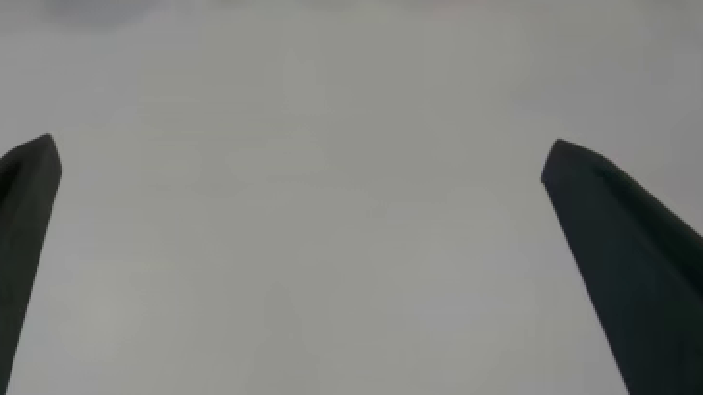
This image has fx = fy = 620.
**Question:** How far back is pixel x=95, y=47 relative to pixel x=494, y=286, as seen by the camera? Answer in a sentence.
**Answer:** It's 106 mm farther away.

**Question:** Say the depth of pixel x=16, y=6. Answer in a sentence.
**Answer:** I'd estimate 425 mm.

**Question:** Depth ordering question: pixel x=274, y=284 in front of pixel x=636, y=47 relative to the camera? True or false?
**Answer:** True.

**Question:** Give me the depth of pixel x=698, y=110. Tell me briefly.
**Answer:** Depth: 401 mm.

